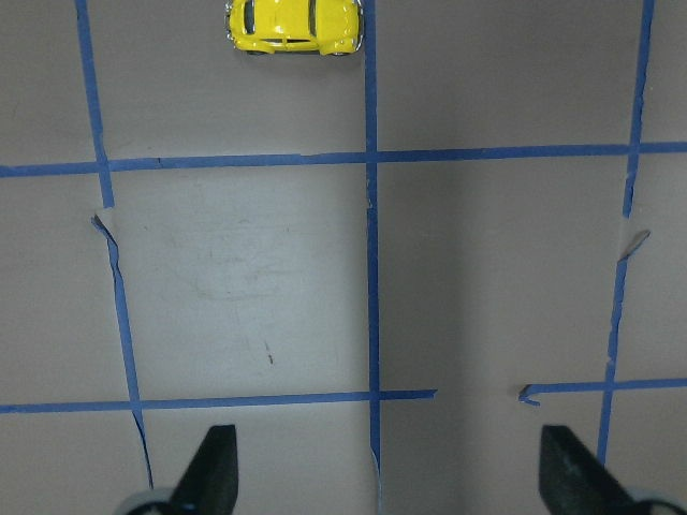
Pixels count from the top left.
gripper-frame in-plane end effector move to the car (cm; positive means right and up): (-3.1, 21.5)
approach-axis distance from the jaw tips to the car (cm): 26.5
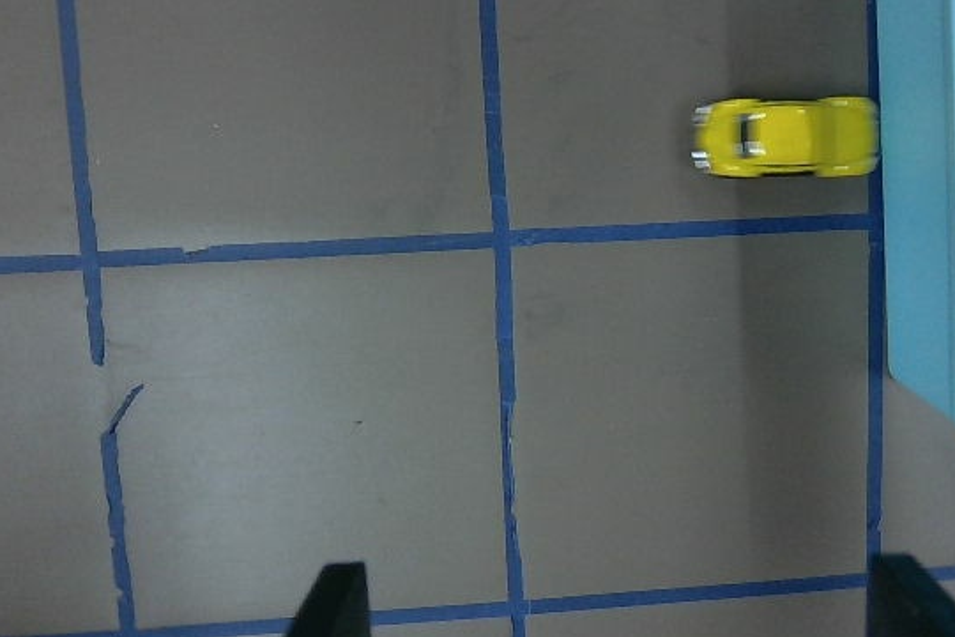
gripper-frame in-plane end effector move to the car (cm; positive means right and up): (15.1, 10.6)
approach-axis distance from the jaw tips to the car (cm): 34.8
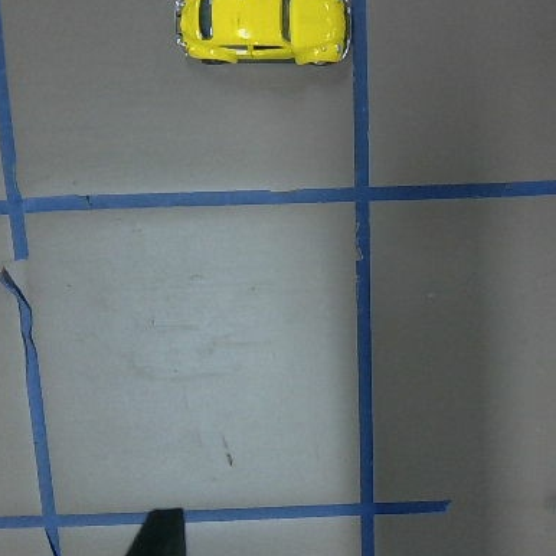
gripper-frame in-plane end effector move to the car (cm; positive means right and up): (-8.2, 19.1)
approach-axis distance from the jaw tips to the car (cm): 28.0
